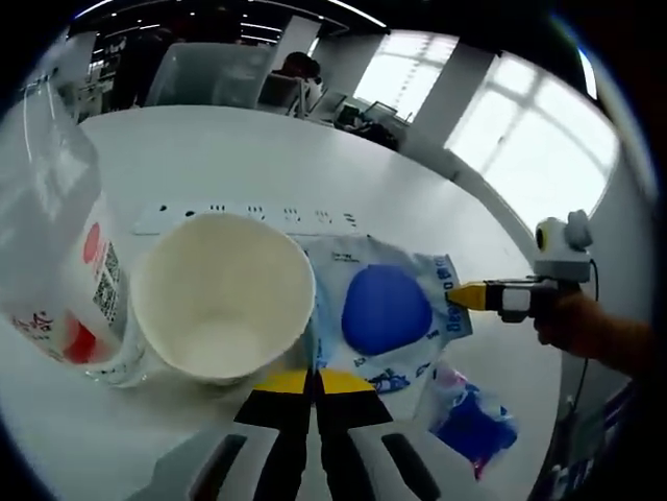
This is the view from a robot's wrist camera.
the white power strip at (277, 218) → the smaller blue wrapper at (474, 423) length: 28.5 centimetres
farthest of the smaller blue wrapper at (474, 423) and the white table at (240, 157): The white table
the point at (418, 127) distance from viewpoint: 251.9 centimetres
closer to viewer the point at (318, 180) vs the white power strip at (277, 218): The white power strip at (277, 218)
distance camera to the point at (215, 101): 55.4 centimetres
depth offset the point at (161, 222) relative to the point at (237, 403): 6.5 centimetres
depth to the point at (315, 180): 32.7 centimetres
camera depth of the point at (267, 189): 27.1 centimetres
